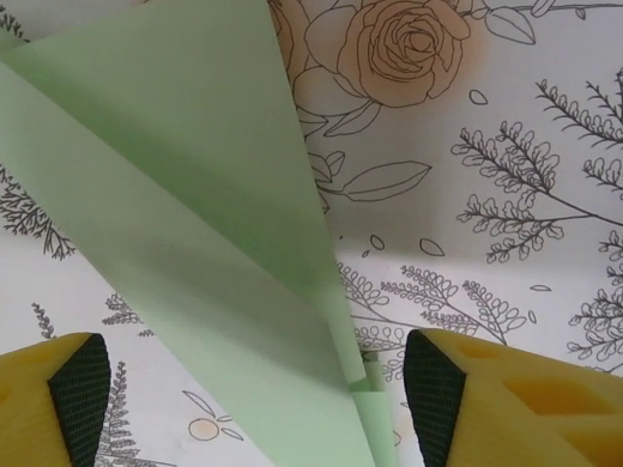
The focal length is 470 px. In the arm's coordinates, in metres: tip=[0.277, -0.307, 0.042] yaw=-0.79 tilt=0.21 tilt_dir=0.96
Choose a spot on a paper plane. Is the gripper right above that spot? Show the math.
Paper plane: pixel (182, 204)
Spot straight below the gripper: (257, 303)
Gap right in the picture ≈ -0.017 m
Gap up in the picture ≈ 0.025 m
Picture right, in the arm's axes = (cos(yaw), sin(yaw)) = (cos(-0.79), sin(-0.79)) = (0.704, -0.710)
Picture up, in the arm's axes = (-sin(yaw), cos(yaw)) = (0.710, 0.704)
Move = gap right × picture right + gap up × picture up = -0.017 × (0.704, -0.710) + 0.025 × (0.710, 0.704) = (0.006, 0.030) m
Target = tip + move = (0.277, -0.307) + (0.006, 0.030) = (0.283, -0.277) m
Length of the move = √(0.006² + 0.030²) = 0.031 m
Lined up (within 0.02 m)? 0.031 ≥ 0.02, so no
